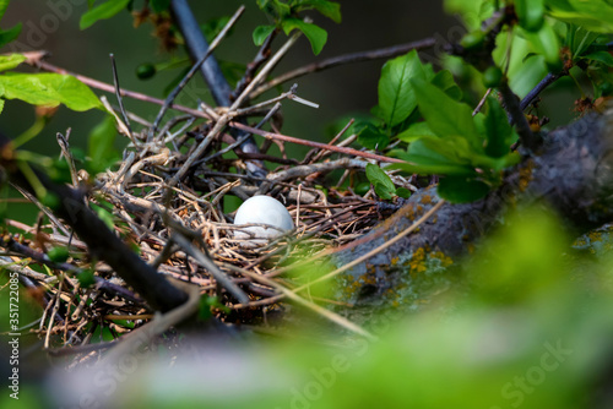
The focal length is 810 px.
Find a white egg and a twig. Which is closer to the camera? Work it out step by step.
White egg: pixel (261, 217), depth ≈ 39.7 cm
Twig: pixel (345, 60), depth ≈ 48.3 cm
Depths: 39.7 < 48.3
Closer: white egg
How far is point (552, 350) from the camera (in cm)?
18.8
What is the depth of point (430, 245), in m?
0.302
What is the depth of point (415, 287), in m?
0.305
